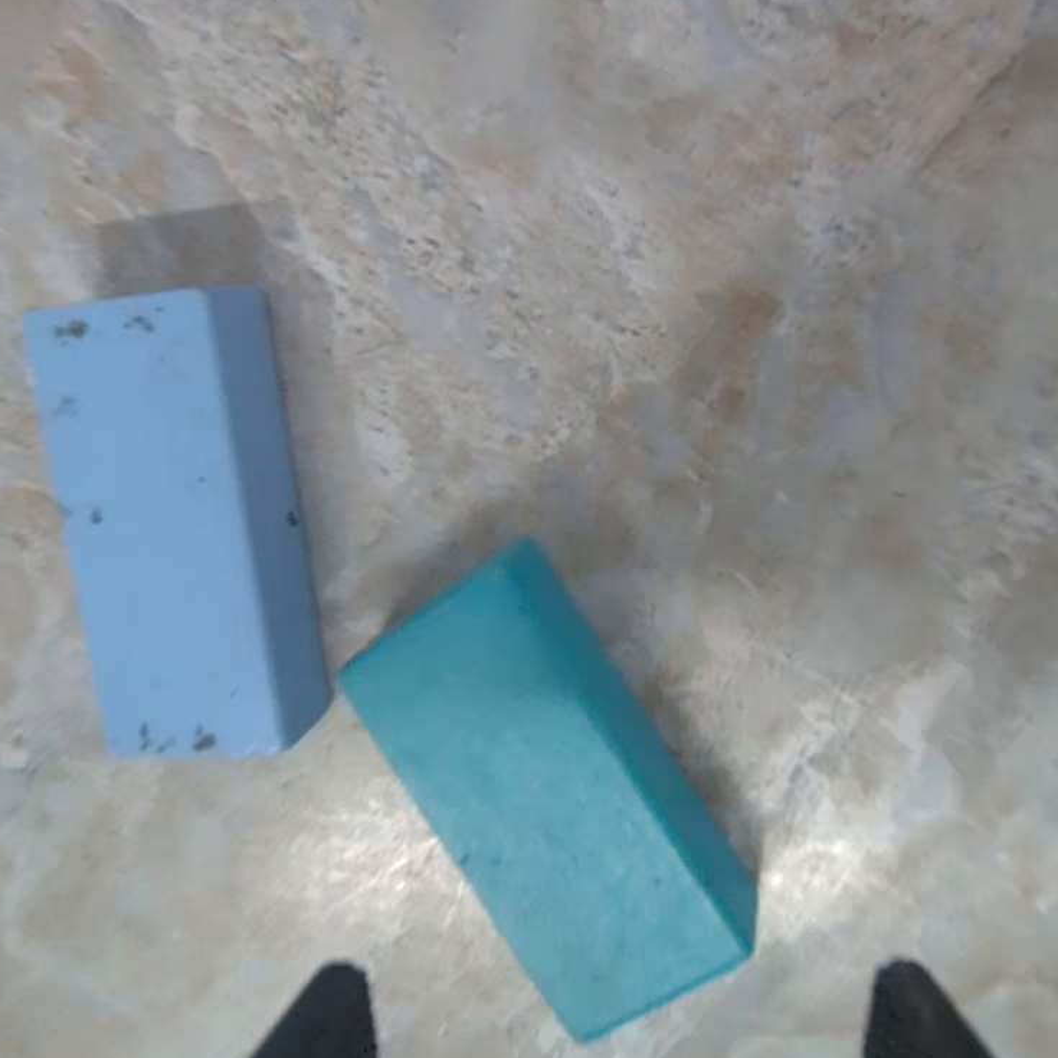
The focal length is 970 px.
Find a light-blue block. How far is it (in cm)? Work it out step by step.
Location: (159, 372)
Edge pixels: (141, 296), (218, 753)
Apparent size = √((218 − 141)² + (753 − 296)²) = 463 px
Actual size ≈ 5.9 cm
Distance from the camera = focal length × actual size / apparent size = 970 × 5.9 / 463 = 12.4 cm
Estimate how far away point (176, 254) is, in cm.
13.9
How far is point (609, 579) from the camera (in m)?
0.134
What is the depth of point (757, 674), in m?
0.133
